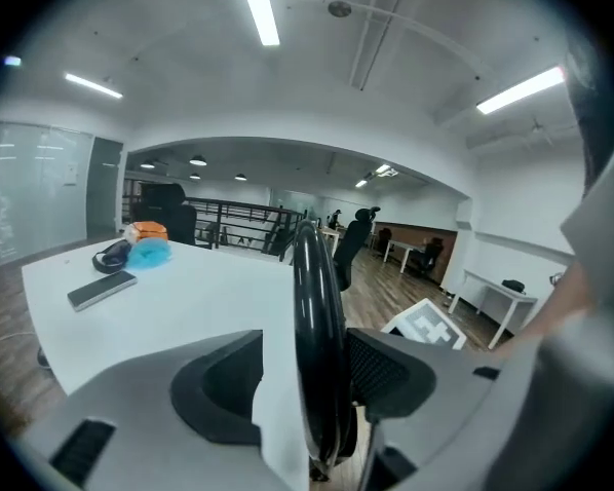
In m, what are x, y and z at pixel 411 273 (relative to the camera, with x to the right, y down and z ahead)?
(2.924, 0.767, 3.834)

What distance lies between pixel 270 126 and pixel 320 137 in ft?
2.904

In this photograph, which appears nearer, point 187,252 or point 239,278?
point 239,278

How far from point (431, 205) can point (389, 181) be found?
1.808m

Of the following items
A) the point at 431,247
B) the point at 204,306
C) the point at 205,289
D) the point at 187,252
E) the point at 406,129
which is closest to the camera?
the point at 204,306

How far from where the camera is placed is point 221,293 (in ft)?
1.121

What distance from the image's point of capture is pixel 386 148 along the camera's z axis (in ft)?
7.502

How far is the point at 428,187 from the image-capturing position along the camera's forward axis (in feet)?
12.635

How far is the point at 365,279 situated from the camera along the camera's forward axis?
284.9 centimetres

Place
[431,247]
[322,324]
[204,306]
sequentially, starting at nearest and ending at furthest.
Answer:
1. [322,324]
2. [204,306]
3. [431,247]

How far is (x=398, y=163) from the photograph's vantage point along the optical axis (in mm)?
2327

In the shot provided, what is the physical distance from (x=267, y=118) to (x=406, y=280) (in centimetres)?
437.4

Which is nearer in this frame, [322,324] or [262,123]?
[322,324]

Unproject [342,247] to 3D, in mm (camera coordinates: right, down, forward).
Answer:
(369, 15, 1591)

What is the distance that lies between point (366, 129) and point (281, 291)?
2.995 metres

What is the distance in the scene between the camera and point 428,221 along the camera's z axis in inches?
148.10

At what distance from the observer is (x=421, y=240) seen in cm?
399.2

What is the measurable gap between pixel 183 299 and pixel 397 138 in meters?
3.390

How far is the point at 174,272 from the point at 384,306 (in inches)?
88.28

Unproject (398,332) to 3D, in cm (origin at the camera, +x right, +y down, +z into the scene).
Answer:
(7.8, 7.3, 10.9)

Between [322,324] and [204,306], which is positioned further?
[204,306]

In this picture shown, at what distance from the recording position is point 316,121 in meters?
2.248

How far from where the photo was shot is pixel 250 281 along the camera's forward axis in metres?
0.432
